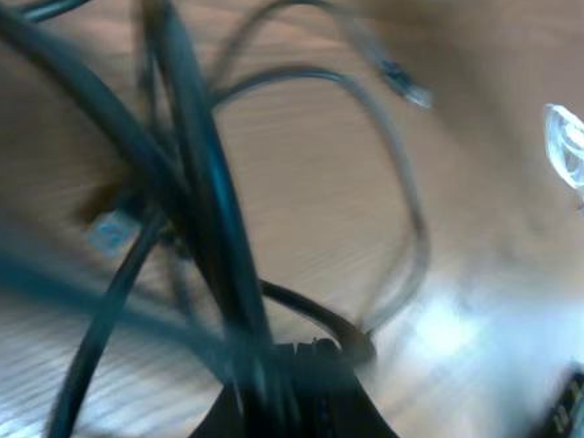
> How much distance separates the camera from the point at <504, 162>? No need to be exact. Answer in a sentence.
It's roughly 44 cm from the lens.
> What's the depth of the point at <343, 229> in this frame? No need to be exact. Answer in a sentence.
The point at <343, 229> sits about 27 cm away.
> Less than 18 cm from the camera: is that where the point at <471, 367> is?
no
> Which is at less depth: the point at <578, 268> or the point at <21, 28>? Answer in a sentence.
The point at <21, 28> is closer.
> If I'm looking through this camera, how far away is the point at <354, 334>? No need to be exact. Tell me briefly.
Around 27 cm.
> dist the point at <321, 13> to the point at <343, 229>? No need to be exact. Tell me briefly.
About 14 cm.
